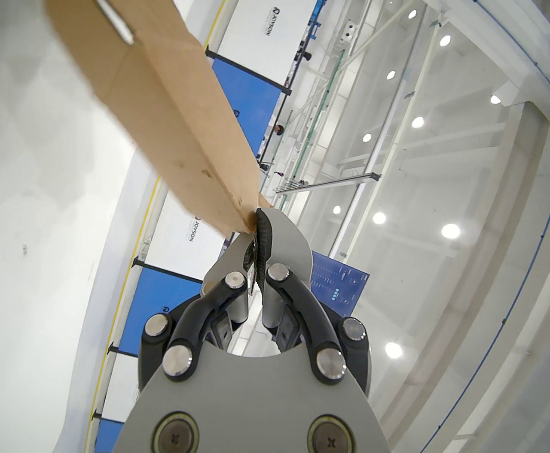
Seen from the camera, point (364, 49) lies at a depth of 4.56 metres.
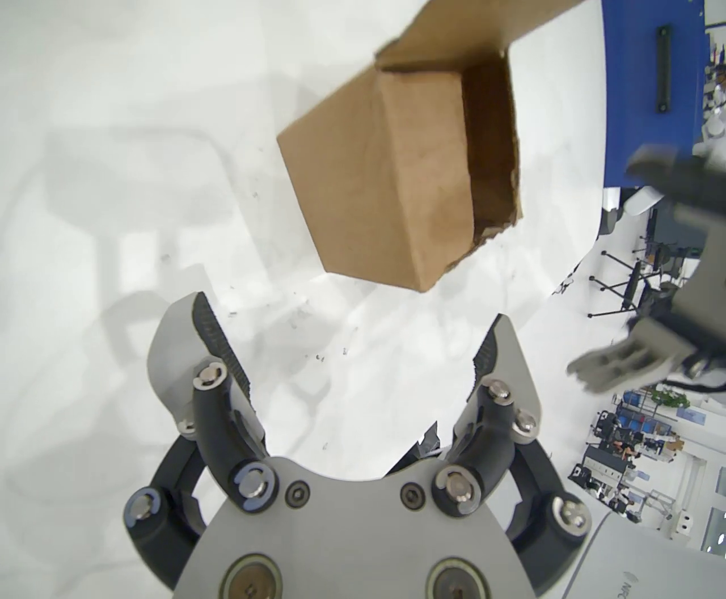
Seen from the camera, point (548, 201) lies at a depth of 0.35 metres.
